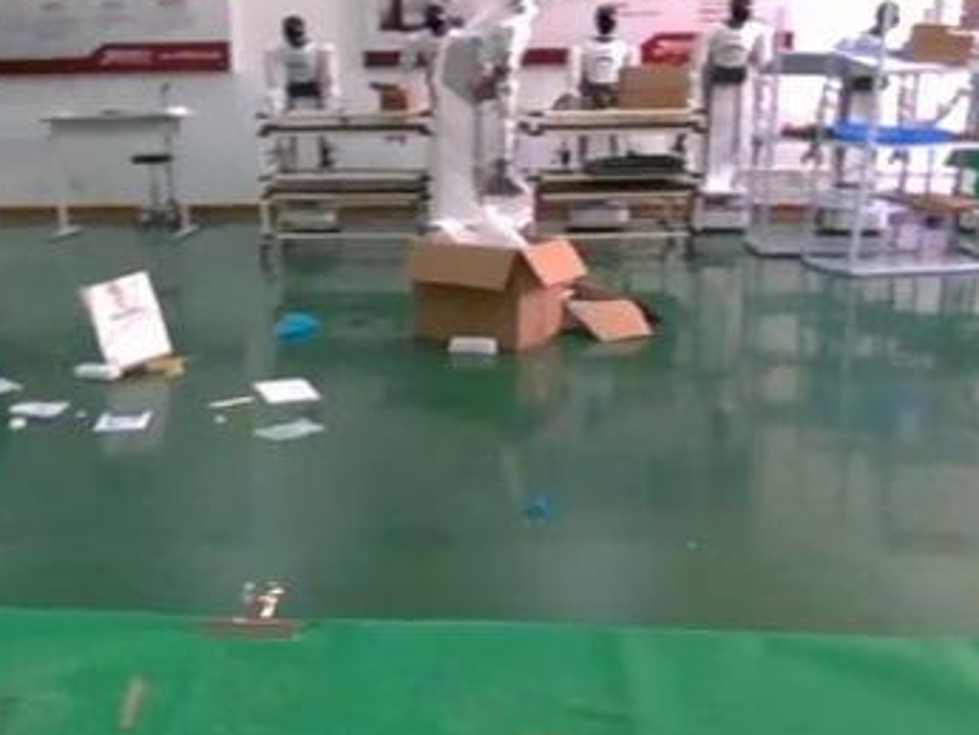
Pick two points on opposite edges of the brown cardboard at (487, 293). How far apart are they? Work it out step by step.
Physical size ≈ 59.1 cm
Edges: (414, 292), (562, 295)
Size in pixels = √((562 - 414)² + (295 - 292)²) = 148 px
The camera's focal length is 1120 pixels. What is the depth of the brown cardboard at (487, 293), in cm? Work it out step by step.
Distance from the camera = focal length · physical size / size in pixels = 1120 · 59.1 / 148 = 447.2 cm
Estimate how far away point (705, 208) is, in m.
6.873
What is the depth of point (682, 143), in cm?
671.2
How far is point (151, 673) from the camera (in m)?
0.688
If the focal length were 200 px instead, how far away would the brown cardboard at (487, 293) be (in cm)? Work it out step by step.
Distance from the camera = focal length · physical size / size in pixels = 200 · 59.1 / 148 = 79.9 cm
